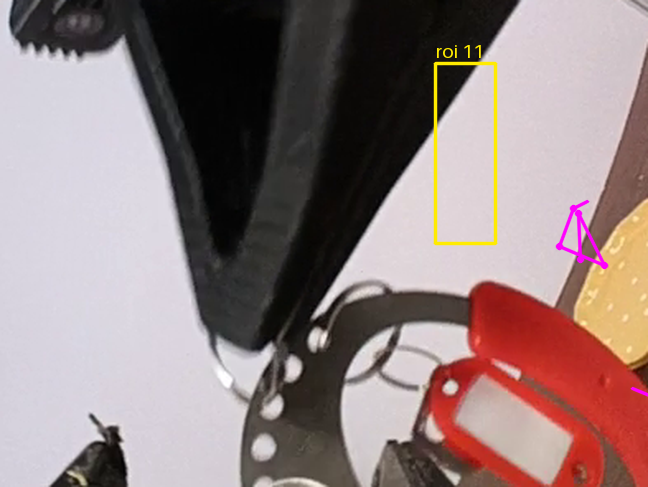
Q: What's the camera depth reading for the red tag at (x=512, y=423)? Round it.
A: Approximately 4 inches.
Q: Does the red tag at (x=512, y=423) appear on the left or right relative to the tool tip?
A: Confirmed: right.
